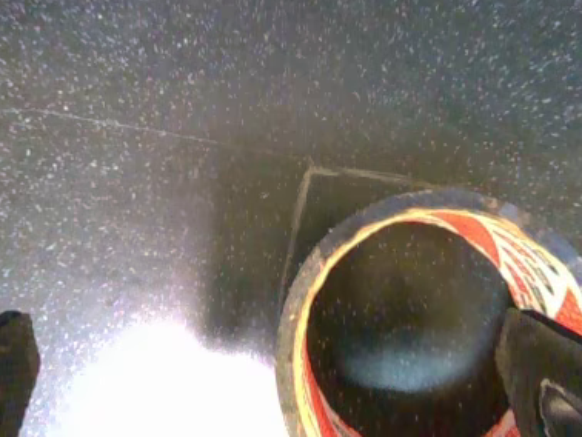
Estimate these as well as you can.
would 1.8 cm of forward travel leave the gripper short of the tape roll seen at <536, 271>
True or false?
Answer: True
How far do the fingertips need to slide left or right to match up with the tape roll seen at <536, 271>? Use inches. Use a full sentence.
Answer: Centering the tool tip on the tape roll seen at <536, 271> calls for a sideways translation of 2.9 in to the right.
